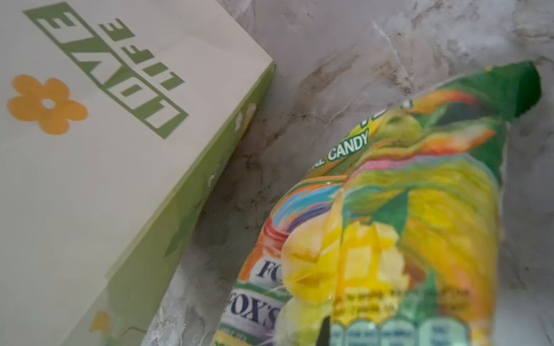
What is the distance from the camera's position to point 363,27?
0.211 metres

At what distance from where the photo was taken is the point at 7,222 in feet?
0.409

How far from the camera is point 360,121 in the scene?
199mm

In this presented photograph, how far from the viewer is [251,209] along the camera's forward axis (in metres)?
0.268

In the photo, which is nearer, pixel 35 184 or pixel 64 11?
pixel 35 184

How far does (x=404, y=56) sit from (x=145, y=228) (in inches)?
6.23

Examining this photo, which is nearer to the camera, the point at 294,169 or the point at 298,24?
the point at 294,169

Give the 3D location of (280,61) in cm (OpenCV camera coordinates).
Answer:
(0.5, -8.9, 27.6)

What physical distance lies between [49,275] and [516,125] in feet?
0.613

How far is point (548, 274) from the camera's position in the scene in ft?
0.368

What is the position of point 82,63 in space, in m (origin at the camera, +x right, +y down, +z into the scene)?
(-0.086, -0.048, 0.166)

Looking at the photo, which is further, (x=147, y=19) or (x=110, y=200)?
(x=147, y=19)

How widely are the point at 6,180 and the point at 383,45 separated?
0.612 ft

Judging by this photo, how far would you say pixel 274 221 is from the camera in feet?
0.431

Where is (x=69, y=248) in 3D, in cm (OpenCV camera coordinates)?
(-6.9, 2.3, 13.1)

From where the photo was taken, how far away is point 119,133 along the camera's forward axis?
163mm

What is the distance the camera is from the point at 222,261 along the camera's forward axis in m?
0.284

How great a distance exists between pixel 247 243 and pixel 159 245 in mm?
105

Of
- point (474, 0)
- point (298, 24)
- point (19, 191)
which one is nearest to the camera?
point (19, 191)

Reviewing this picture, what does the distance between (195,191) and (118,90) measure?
0.059m

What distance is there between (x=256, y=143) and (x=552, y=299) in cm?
22.0

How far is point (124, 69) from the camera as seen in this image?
181 millimetres

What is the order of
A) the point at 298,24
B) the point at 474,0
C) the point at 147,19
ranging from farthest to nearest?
1. the point at 298,24
2. the point at 147,19
3. the point at 474,0
